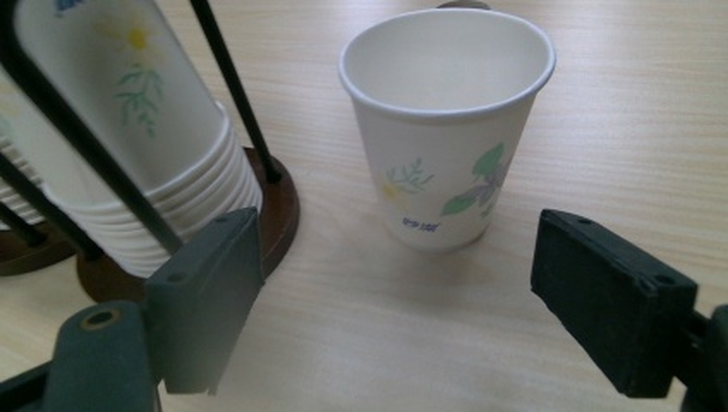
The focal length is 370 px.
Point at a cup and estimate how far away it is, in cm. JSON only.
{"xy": [445, 71], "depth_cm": 15.5}
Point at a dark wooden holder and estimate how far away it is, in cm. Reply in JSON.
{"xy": [110, 284], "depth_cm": 16.0}
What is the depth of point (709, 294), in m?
0.136
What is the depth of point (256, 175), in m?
0.196
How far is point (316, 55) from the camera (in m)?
0.310
